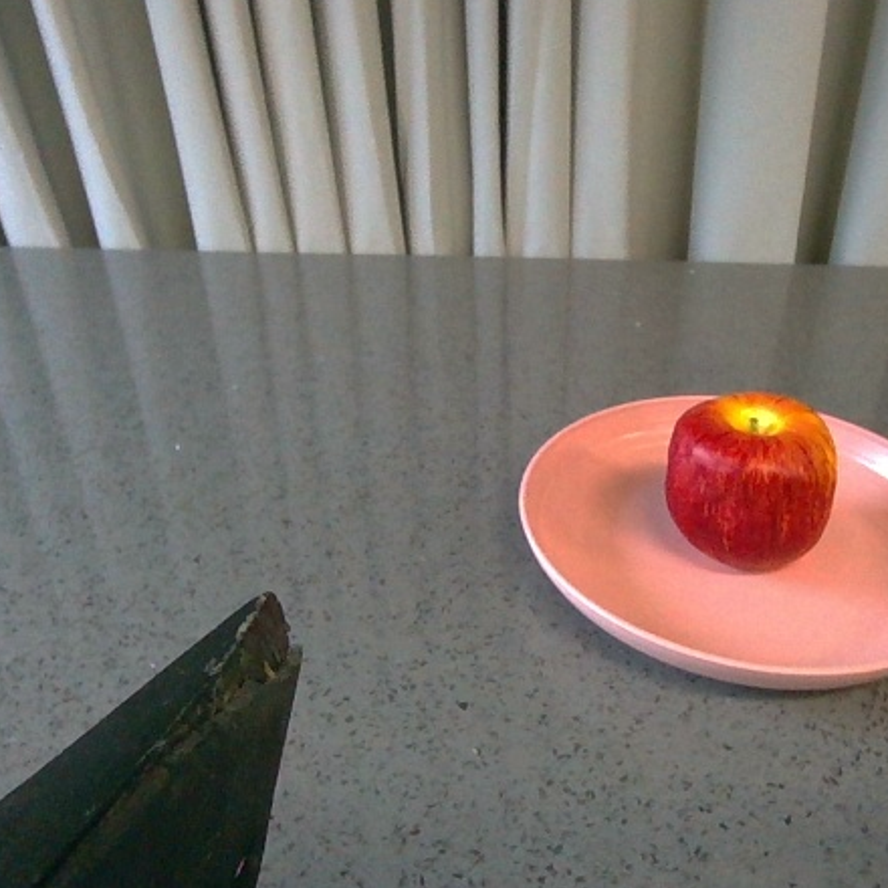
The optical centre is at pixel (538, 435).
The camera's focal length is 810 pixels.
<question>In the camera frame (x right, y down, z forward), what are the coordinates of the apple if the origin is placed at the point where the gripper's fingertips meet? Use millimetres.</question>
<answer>[71, -5, 200]</answer>
